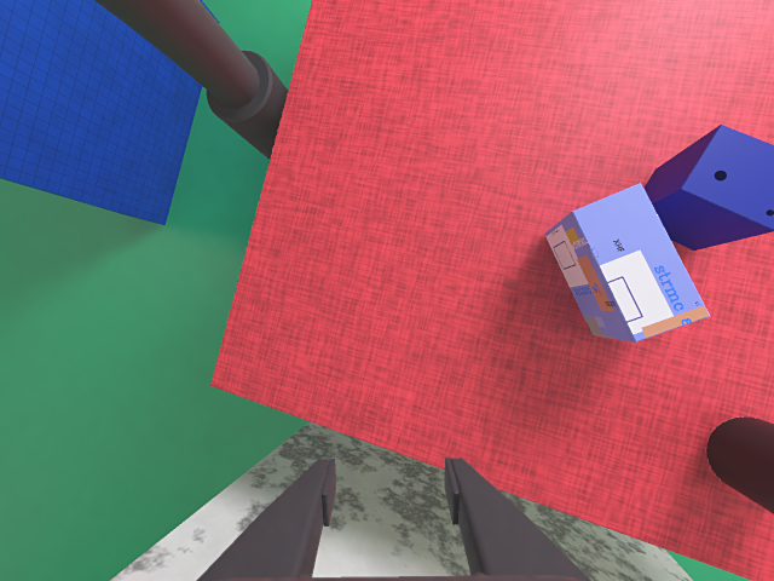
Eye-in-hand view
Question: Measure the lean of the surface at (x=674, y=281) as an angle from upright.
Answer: 90°

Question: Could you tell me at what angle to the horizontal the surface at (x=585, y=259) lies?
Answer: 90°

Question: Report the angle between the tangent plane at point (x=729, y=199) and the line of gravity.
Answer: 90°

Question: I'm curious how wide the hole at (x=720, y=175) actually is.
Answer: 8 millimeters

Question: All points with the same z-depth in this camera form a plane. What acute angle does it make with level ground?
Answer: 11°

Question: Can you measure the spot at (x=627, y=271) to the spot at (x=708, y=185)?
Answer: 83 millimeters

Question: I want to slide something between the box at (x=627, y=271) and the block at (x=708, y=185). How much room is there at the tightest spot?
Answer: 20 millimeters

